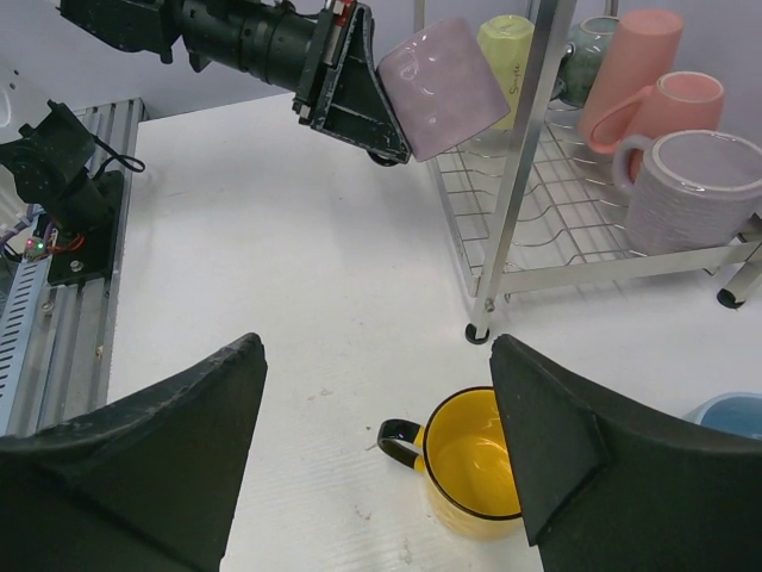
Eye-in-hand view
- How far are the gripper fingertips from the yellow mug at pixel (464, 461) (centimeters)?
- 26.8 centimeters
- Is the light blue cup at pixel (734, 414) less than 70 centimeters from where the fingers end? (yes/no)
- yes
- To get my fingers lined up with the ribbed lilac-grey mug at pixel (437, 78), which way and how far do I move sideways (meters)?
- right 0.043 meters
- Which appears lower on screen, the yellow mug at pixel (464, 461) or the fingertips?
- the yellow mug at pixel (464, 461)
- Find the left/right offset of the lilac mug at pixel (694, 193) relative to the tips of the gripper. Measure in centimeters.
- right 25.5 centimeters
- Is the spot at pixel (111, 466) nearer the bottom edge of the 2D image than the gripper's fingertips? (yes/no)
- yes
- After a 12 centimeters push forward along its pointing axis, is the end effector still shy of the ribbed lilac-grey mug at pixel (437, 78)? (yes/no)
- yes
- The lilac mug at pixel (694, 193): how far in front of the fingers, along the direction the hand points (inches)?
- 8.5 inches
